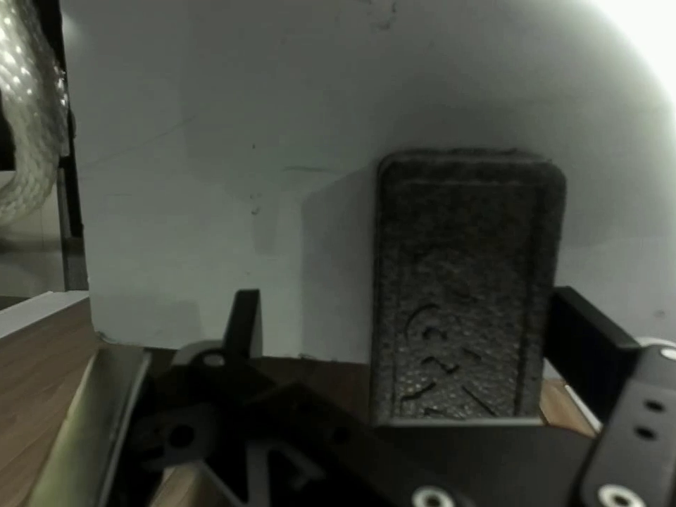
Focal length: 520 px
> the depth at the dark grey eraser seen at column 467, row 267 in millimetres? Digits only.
148
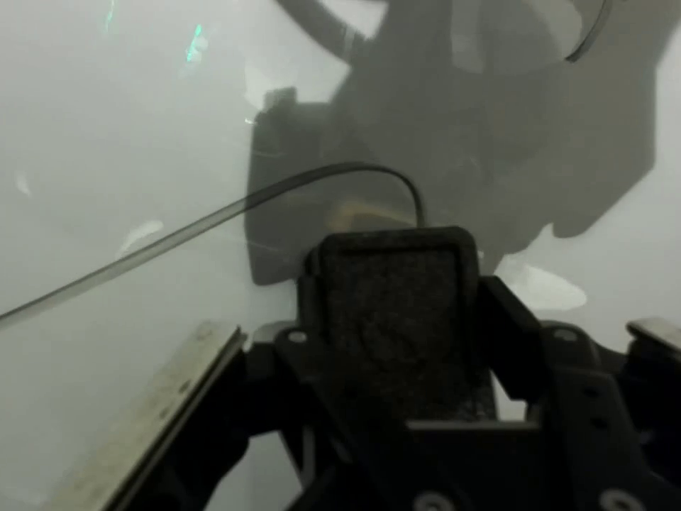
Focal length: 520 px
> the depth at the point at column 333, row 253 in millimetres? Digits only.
160
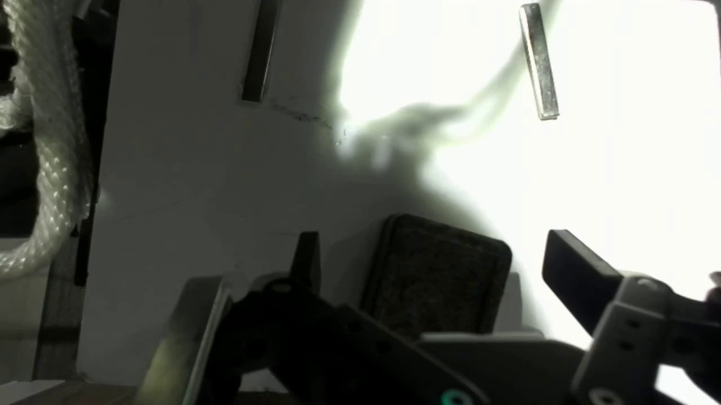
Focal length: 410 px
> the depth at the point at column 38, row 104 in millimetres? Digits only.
203
